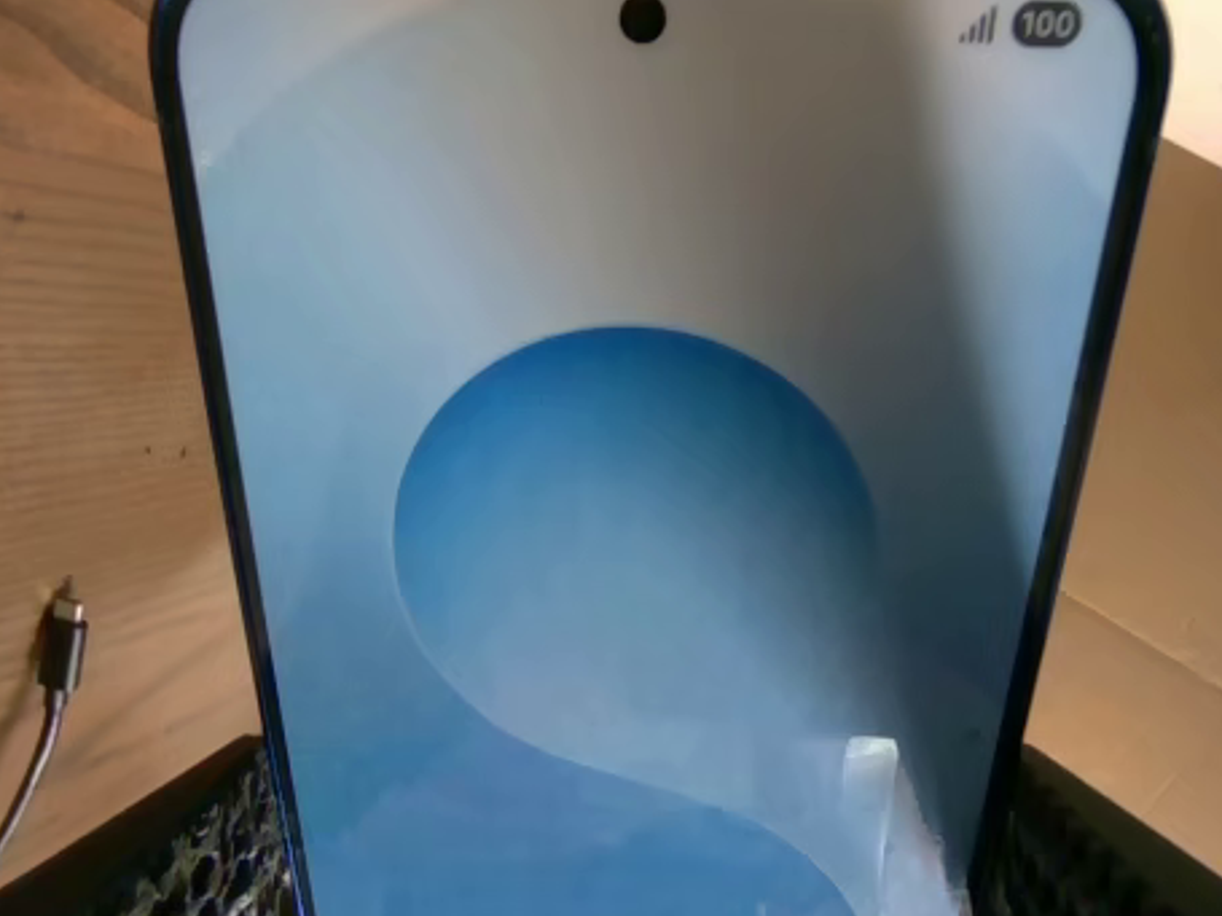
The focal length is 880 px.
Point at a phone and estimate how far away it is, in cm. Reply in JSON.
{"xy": [656, 261], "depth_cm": 6.8}
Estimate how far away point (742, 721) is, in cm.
8.3
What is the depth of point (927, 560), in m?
0.08
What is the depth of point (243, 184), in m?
0.07
